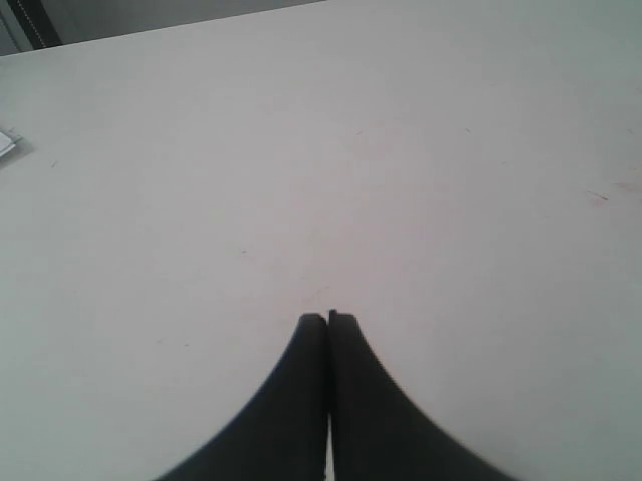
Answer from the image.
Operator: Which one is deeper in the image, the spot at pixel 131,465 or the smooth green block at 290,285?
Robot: smooth green block not found
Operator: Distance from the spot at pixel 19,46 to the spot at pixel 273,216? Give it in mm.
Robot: 780 mm
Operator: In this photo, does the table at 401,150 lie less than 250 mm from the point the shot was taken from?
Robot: no
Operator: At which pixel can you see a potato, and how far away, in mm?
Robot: not in frame
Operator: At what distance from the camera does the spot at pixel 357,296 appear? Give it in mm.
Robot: 316 mm
